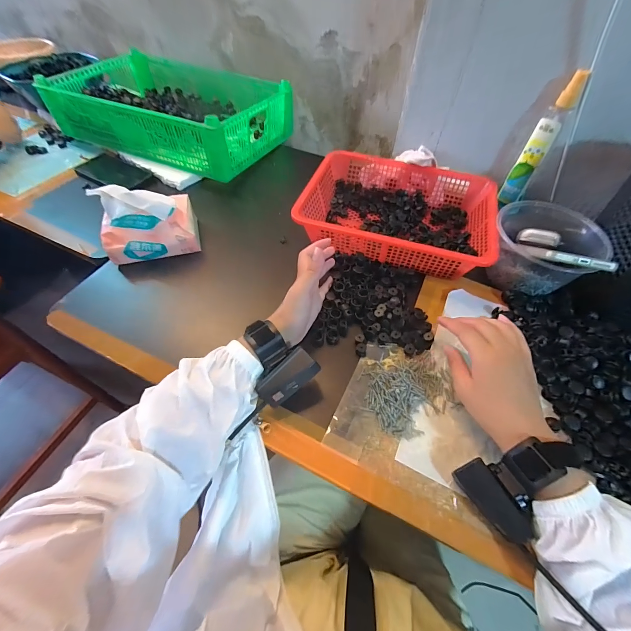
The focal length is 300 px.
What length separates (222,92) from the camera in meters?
0.75

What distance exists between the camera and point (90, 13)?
836mm

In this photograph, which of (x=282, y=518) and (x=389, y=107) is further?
(x=389, y=107)

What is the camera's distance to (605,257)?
1.308 ft

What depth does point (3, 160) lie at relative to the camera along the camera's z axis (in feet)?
2.23

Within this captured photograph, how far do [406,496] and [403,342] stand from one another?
0.18 m

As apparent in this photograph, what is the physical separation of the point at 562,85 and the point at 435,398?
0.49 metres

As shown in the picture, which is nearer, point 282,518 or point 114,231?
point 282,518

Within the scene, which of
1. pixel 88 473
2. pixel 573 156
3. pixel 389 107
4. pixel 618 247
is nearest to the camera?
pixel 88 473

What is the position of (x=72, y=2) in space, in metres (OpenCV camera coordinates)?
(-0.684, -0.880, 0.849)

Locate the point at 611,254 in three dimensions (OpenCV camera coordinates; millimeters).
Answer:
(387, -80, 394)

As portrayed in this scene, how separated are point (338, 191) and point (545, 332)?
0.42 metres

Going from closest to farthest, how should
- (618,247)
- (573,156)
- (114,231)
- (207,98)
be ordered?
(618,247), (114,231), (573,156), (207,98)

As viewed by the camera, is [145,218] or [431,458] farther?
[145,218]

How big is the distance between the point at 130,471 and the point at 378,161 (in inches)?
23.19

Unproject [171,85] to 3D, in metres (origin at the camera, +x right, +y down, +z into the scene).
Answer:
(-0.379, -0.606, 0.796)

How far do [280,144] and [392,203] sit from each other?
14.05 inches

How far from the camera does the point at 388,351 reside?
40.5 centimetres

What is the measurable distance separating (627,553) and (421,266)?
35.7cm

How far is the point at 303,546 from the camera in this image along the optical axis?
15.34 inches

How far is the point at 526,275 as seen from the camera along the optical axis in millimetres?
427

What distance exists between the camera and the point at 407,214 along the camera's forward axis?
55.4 centimetres

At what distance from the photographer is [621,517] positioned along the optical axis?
0.24 metres
